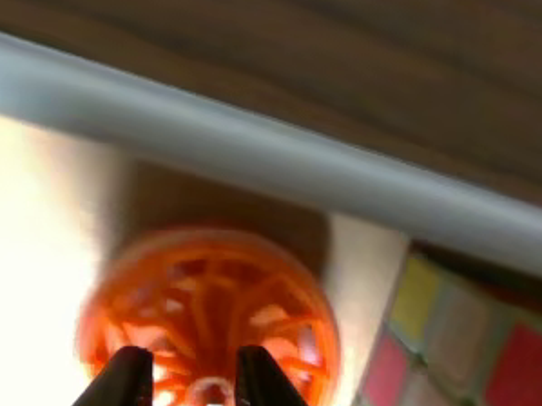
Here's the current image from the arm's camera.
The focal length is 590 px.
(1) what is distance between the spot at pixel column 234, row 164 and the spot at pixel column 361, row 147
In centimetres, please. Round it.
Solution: 3
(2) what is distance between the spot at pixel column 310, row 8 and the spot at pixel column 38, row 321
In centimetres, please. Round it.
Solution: 9
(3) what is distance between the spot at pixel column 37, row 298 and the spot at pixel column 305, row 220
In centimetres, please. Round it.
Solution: 6
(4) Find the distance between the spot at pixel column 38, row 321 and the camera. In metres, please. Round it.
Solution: 0.13
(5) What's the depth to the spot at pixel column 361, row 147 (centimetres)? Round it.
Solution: 14
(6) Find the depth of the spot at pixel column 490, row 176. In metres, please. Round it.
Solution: 0.14
